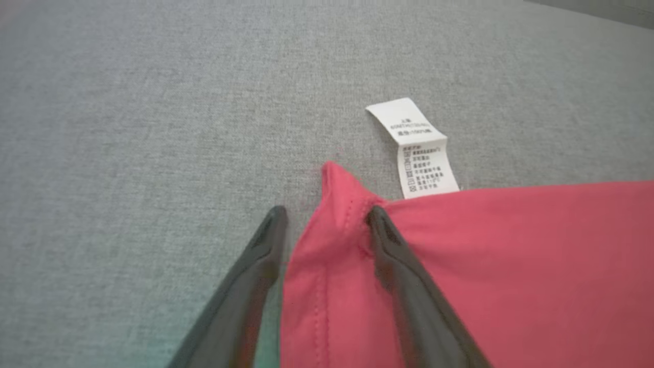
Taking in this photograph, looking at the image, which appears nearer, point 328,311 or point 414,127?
point 328,311

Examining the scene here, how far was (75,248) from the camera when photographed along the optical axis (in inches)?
3.61

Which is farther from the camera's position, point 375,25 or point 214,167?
point 375,25

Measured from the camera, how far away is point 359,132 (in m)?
0.119

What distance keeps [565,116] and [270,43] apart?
0.174 m

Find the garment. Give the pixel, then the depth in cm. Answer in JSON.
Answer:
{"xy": [511, 266], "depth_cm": 9.2}

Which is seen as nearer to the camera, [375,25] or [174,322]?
[174,322]

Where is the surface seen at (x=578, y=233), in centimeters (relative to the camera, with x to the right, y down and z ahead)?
(10.4, 1.6, 9.9)

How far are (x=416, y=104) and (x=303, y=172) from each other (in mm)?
71

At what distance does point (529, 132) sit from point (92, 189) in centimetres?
20.8

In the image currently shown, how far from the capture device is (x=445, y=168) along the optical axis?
0.113 metres

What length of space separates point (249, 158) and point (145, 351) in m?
0.079

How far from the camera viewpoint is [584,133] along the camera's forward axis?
130 mm

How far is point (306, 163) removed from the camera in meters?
0.111

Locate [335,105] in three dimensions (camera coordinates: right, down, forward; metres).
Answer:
(0.005, -0.045, 0.125)

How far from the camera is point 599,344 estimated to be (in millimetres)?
82

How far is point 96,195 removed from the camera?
10.1 cm

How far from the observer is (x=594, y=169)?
120mm
